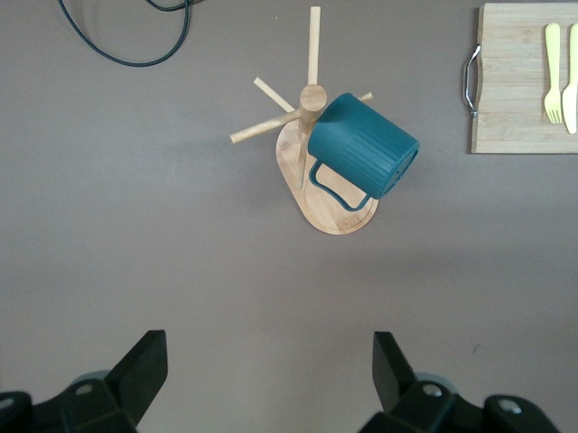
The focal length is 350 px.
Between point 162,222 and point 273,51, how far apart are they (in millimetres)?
350

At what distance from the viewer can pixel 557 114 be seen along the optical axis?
22.70 inches

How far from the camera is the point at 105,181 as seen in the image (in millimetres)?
610

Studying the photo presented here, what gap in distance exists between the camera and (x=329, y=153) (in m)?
0.376

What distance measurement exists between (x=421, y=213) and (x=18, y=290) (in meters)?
0.739

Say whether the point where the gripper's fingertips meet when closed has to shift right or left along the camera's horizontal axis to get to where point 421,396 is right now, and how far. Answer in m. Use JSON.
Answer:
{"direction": "right", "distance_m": 0.049}

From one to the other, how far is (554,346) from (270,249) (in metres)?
0.557

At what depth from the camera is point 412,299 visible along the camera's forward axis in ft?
2.083

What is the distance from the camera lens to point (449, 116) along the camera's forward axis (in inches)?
23.48

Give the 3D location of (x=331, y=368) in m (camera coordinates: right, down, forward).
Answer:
(0.075, 0.277, 0.652)

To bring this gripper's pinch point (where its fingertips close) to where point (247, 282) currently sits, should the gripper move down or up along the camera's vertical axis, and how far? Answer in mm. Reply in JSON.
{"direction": "down", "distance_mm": 50}

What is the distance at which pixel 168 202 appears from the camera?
0.615 meters

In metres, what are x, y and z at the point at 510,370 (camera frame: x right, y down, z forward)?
(0.411, 0.281, 0.651)

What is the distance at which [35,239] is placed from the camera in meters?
0.621

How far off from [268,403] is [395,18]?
723 mm

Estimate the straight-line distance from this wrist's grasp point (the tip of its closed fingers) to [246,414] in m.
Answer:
0.593

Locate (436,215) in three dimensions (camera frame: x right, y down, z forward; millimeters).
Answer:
(256, -9, 616)

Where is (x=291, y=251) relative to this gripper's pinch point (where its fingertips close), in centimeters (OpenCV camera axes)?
(0.9, -0.7, 46.1)

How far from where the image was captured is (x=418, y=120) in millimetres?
598

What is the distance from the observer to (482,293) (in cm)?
63.3

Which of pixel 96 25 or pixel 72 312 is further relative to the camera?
pixel 72 312

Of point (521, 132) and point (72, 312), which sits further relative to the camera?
point (72, 312)

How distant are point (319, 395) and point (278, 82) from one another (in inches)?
22.60

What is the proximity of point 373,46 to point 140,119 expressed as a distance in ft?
1.359
